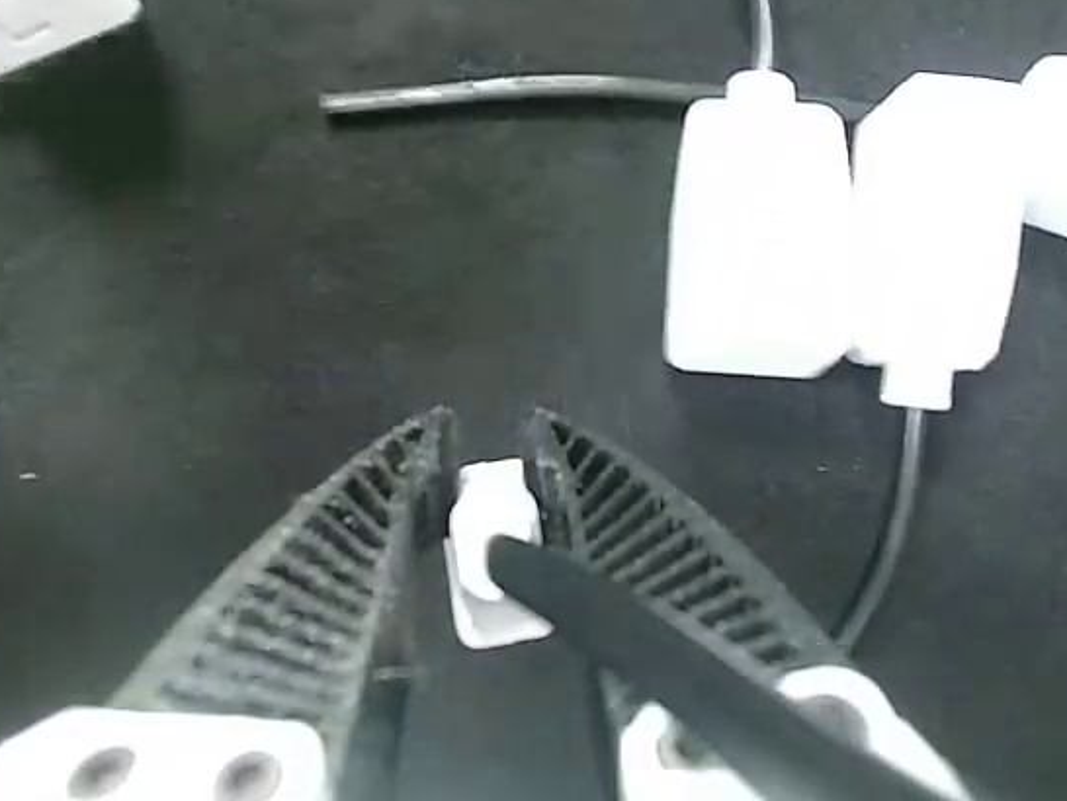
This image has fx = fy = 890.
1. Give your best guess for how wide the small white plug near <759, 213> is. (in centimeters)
Roughly 3 cm.
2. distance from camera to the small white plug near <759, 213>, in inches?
Roughly 6 in.
